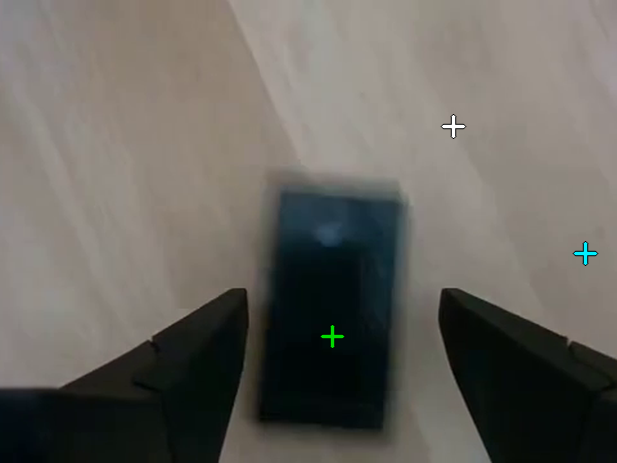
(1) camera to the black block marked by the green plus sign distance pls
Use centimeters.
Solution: That's 11.7 centimeters.
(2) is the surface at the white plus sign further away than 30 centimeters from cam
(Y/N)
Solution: N
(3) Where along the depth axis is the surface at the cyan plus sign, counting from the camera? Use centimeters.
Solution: Its depth is about 12.1 centimeters.
